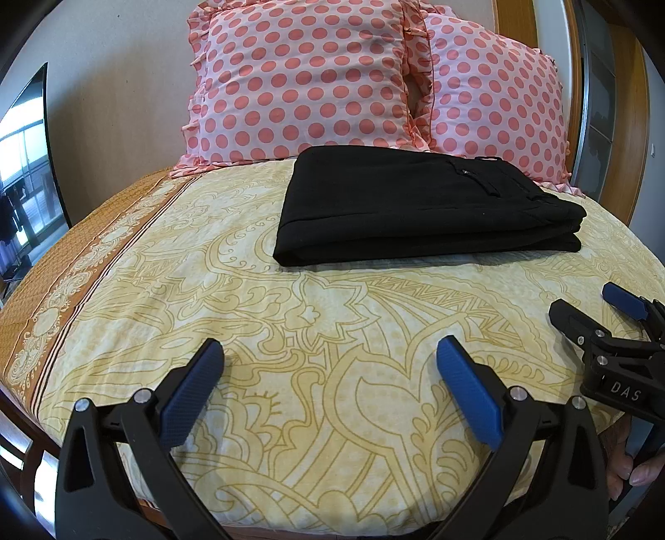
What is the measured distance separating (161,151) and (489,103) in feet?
2.56

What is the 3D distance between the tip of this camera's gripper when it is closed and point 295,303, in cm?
2.9

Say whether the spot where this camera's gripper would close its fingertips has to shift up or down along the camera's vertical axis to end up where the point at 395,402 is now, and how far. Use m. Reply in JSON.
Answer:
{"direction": "down", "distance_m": 0.020}

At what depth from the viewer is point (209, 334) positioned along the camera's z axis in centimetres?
12.2

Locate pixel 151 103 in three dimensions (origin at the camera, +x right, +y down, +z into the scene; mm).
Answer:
(-468, -437, 427)

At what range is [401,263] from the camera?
0.17 meters

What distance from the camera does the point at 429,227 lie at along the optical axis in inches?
6.21

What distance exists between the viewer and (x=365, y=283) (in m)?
0.15

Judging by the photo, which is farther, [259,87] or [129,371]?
[259,87]

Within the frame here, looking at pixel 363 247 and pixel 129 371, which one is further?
pixel 363 247

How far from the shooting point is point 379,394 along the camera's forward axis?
9.8cm

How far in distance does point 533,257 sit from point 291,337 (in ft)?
0.70

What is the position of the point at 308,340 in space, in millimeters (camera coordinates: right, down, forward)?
(-11, 34, 122)

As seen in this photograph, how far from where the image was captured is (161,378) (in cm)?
9.8

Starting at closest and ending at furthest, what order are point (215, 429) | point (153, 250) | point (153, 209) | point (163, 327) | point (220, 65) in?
point (215, 429) < point (163, 327) < point (153, 250) < point (153, 209) < point (220, 65)

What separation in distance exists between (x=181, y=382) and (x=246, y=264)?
0.11m

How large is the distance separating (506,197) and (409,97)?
15.44 inches

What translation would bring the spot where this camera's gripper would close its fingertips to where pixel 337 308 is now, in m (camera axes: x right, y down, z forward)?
(0.003, -0.014, 0.008)

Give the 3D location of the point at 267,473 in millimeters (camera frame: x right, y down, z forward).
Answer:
(-24, 75, 70)

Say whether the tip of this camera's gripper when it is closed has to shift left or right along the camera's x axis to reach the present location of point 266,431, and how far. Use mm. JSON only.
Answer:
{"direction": "left", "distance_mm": 26}

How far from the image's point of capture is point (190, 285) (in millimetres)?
154

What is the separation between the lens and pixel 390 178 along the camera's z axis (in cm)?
25.1

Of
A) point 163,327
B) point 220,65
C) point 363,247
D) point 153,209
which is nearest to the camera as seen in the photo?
point 163,327

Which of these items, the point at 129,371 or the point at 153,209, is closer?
the point at 129,371

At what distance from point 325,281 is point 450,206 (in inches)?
5.18

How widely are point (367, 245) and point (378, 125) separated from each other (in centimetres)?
34.3

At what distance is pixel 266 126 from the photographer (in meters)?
0.39
